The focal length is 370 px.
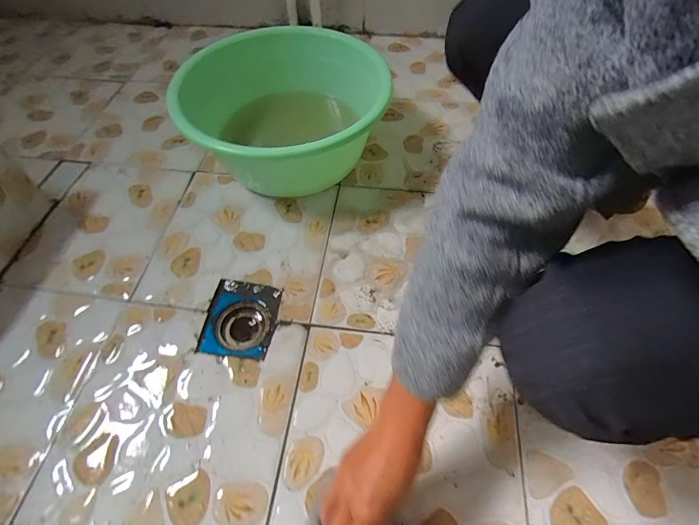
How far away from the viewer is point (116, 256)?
0.67 meters

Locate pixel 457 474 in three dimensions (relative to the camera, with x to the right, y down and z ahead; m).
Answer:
(0.136, 0.267, 0.465)

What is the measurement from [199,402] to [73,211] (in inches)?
19.00

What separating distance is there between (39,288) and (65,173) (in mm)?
311

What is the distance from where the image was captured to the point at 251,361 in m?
0.56

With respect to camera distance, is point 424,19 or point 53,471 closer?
point 53,471

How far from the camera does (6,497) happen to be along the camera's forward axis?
466 mm

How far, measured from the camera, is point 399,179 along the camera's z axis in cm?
75.4

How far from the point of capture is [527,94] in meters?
0.22

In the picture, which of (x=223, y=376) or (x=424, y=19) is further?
(x=424, y=19)

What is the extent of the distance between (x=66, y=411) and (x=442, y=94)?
961 mm

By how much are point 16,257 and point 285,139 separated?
57.3cm

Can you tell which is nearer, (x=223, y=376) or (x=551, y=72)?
(x=551, y=72)

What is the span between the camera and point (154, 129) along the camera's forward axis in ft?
2.92

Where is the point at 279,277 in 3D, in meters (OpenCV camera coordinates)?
(-0.120, 0.025, 0.631)

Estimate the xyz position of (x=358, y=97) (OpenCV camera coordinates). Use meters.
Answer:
(0.021, -0.379, 0.840)

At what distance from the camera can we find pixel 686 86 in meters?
0.13

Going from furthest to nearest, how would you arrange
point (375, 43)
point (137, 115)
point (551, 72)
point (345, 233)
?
point (375, 43) → point (137, 115) → point (345, 233) → point (551, 72)

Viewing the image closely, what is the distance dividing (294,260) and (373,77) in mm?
454

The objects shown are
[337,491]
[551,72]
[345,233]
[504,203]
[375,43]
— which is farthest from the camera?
[375,43]

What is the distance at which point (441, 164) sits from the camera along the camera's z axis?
0.76m

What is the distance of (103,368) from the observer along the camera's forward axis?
54.9cm

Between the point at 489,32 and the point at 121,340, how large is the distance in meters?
0.67
